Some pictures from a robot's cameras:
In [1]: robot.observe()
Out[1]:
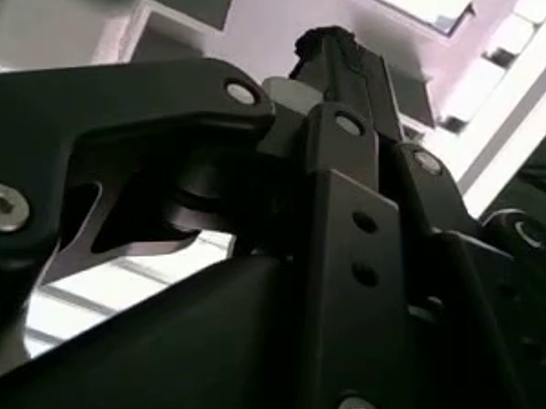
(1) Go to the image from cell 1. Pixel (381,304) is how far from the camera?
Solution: approximately 0.084 m
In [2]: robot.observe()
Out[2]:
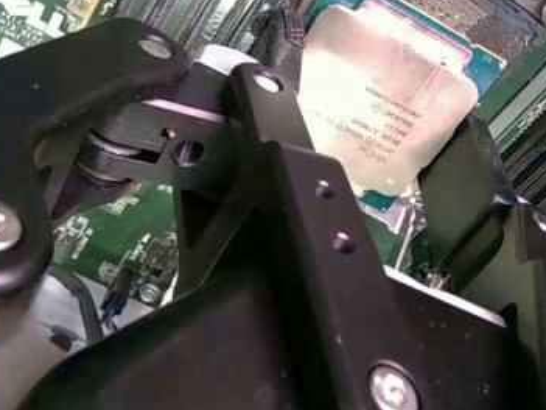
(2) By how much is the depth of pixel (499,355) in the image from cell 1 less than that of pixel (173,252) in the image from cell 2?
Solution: 0.147 m
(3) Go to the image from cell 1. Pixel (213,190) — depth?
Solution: approximately 0.114 m
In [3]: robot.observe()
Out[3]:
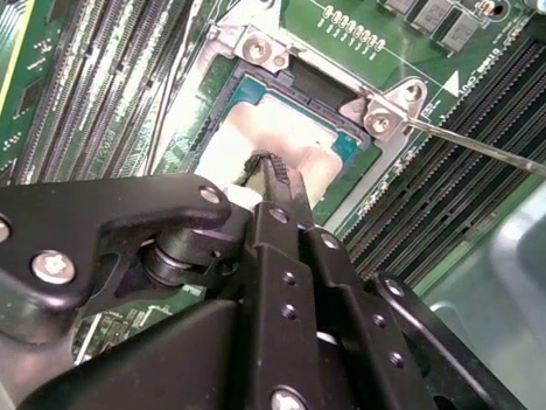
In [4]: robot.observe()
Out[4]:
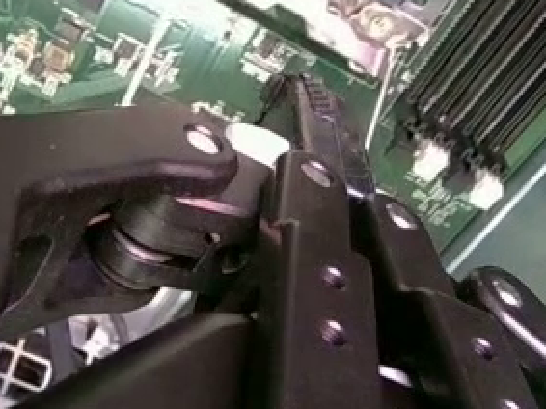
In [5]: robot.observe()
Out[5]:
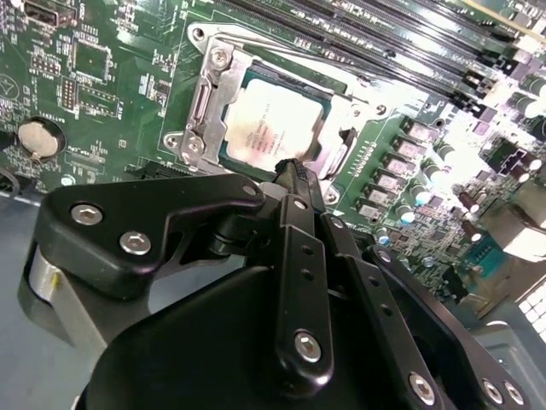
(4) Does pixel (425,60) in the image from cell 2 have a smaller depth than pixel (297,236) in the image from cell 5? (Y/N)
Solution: N
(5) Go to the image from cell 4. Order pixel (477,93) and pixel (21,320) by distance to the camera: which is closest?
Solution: pixel (21,320)
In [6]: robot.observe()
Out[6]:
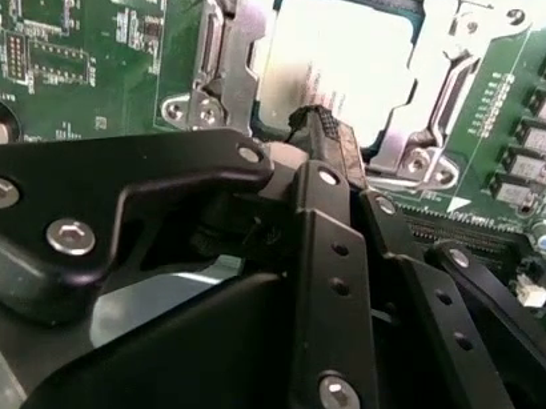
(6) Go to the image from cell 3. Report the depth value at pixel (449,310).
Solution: approximately 0.188 m
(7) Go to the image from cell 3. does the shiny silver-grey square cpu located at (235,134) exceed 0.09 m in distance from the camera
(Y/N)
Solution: Y
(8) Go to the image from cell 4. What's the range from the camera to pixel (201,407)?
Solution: approximately 0.078 m
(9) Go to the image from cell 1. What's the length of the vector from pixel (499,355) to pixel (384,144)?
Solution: approximately 0.057 m
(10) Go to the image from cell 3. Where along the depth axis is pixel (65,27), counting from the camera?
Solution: approximately 0.136 m
